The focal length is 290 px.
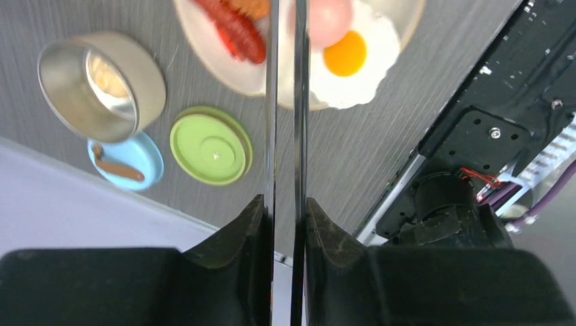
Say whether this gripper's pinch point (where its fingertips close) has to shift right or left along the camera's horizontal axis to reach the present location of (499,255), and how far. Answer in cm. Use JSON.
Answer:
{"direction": "right", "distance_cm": 2.7}

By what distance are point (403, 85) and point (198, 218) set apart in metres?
0.361

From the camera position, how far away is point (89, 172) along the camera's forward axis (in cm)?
47.6

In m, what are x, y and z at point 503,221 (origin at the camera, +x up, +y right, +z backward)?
(-0.069, 0.261, -0.351)

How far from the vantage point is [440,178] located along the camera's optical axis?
0.317m

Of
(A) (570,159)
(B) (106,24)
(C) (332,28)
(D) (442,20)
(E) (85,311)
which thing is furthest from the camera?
(B) (106,24)

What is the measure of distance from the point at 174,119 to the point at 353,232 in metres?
0.288

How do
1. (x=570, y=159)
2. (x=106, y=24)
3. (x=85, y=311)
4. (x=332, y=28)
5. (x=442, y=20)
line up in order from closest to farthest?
(x=85, y=311)
(x=332, y=28)
(x=442, y=20)
(x=570, y=159)
(x=106, y=24)

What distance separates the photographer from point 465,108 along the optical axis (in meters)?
0.293

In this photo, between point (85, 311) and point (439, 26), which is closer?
point (85, 311)

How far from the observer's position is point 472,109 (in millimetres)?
289

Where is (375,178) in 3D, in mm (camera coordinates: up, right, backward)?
(-16, 109, -362)

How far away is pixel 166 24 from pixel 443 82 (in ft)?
0.965

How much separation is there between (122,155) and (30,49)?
17.2cm

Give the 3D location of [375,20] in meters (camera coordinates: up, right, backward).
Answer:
(0.119, 0.072, -0.241)

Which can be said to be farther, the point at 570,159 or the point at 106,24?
the point at 106,24

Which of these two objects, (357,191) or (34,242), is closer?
(357,191)

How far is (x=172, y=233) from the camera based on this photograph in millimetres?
545

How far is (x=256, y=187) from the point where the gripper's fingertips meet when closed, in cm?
26.8

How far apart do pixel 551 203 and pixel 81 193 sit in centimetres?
71.8

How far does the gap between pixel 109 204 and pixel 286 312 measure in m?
0.381

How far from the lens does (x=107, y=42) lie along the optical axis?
0.979 ft

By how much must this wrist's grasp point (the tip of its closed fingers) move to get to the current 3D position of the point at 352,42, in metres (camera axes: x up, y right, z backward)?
(0.123, 0.058, -0.102)

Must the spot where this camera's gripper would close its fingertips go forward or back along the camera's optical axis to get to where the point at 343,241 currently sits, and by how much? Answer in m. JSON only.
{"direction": "back", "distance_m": 0.064}

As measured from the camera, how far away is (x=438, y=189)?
30.4 centimetres

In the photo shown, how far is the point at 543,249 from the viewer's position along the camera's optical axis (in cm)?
36.0

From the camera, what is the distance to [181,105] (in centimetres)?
36.8
